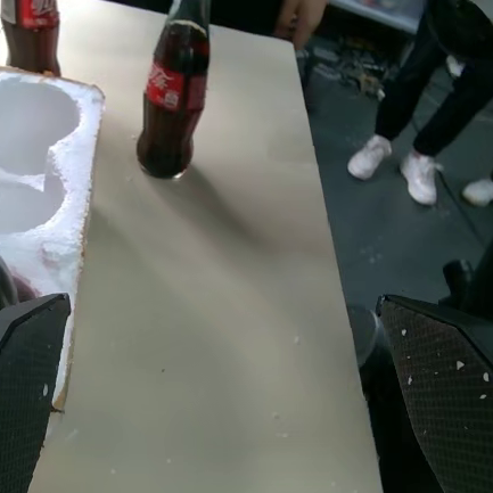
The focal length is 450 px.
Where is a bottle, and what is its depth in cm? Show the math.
Pixel: (174, 97)
Edges: (147, 84), (205, 92)
Span in the image = sqrt((205 - 147)^2 + (92 - 84)^2) = 59 px
Actual span ≈ 4.7 cm
Depth = focal length * actual span / span in the image = 450 * 4.7 / 59 = 35.8 cm
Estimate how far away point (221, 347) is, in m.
0.32
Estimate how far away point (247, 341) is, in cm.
32.8
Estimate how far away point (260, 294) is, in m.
0.36
